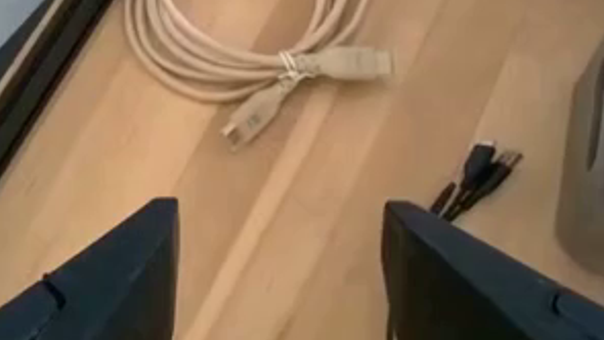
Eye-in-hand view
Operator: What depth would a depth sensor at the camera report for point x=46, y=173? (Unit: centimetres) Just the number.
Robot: 38.6
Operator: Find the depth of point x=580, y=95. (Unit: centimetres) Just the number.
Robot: 39.1
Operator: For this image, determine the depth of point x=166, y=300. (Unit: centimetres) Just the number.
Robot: 9.2
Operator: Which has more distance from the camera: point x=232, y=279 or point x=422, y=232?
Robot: point x=232, y=279
